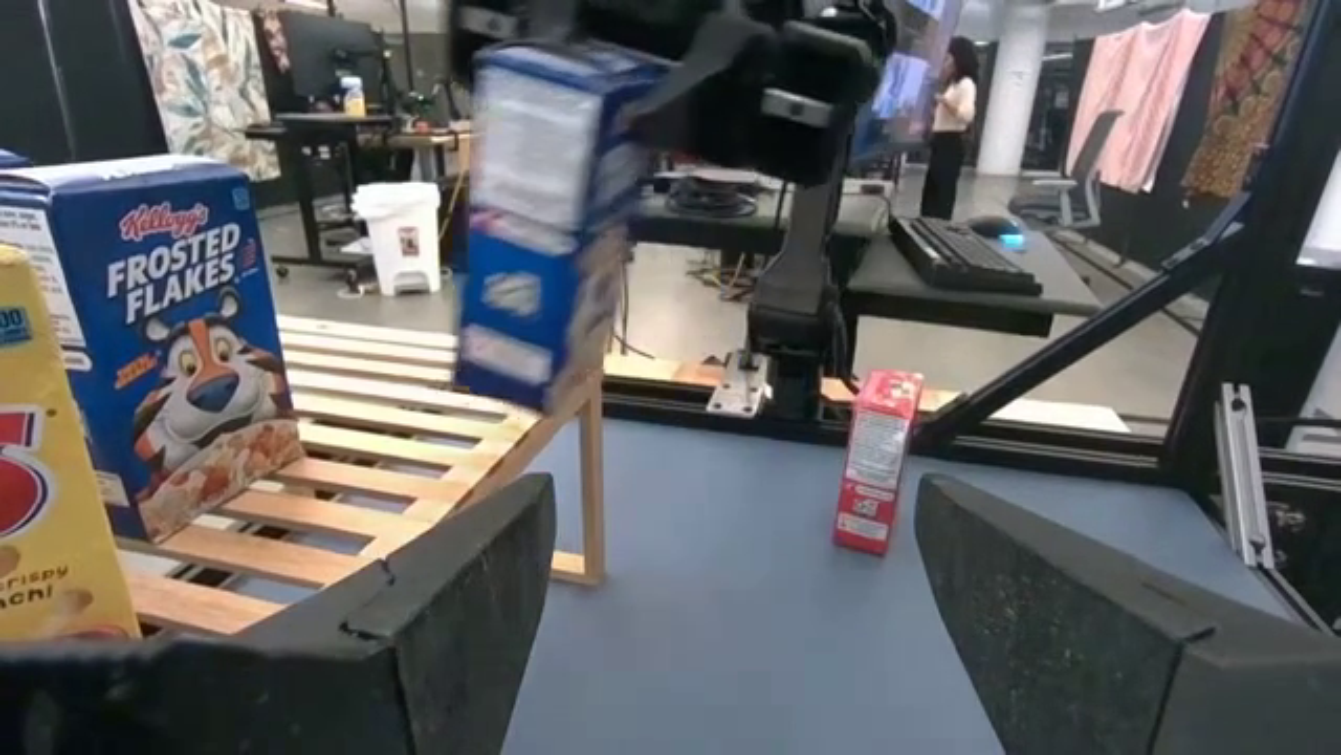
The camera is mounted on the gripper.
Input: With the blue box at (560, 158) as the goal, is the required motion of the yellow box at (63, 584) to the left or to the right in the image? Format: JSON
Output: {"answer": "right"}
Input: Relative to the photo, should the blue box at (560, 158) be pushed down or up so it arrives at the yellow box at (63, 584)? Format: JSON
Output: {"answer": "down"}
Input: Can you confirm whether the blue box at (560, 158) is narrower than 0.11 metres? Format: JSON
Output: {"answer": true}
